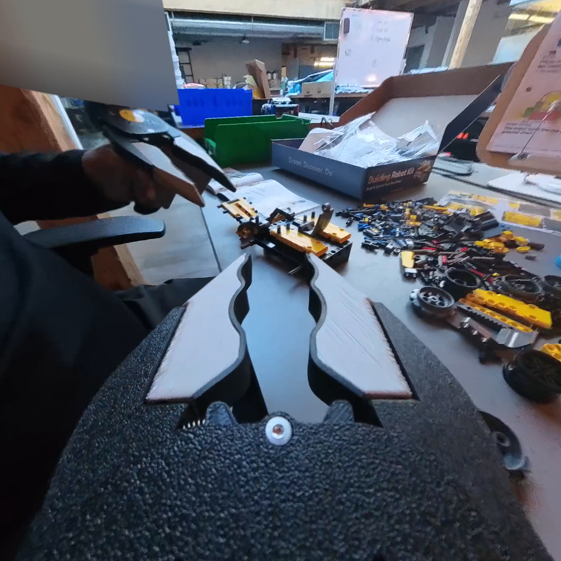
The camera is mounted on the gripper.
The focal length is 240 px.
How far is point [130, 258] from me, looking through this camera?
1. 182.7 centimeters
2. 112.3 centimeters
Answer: 2.
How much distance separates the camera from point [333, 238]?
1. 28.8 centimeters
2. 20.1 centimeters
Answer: 1.
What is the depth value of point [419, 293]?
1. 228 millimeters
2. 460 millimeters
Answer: 1.
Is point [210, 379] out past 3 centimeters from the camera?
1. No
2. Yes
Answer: 2.
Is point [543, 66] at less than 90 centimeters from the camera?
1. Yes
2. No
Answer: 1.
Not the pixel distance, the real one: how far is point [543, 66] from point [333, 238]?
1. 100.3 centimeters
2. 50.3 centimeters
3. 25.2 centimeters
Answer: 2.
